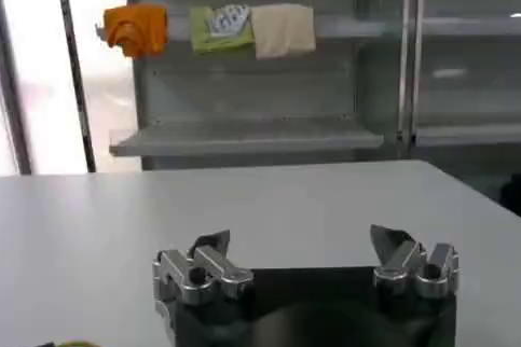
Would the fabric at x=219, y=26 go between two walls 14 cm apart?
Nope.
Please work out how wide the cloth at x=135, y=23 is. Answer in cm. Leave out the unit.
18.2
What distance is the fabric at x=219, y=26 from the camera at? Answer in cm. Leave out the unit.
108.8
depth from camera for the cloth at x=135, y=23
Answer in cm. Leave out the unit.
106.0
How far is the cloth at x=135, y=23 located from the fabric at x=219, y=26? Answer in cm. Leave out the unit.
24.8
